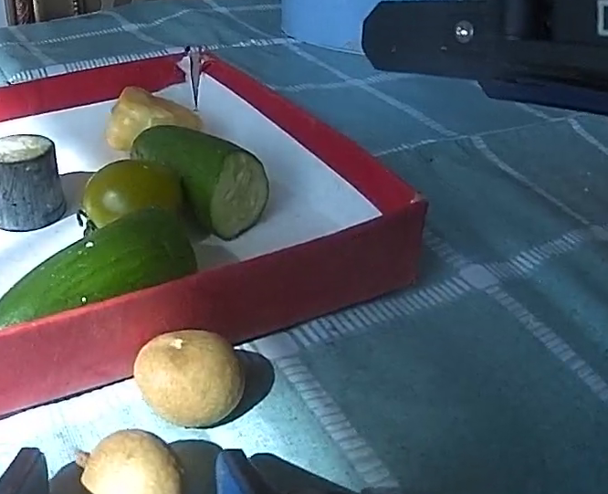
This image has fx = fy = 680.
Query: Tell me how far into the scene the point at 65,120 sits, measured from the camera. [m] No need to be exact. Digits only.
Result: 0.33
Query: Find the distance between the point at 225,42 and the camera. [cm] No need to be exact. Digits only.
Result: 51
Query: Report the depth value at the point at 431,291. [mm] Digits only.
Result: 249
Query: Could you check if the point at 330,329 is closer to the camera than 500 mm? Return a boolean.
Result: True
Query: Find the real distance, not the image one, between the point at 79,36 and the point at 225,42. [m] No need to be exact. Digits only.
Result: 0.13
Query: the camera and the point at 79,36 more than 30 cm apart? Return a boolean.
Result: True
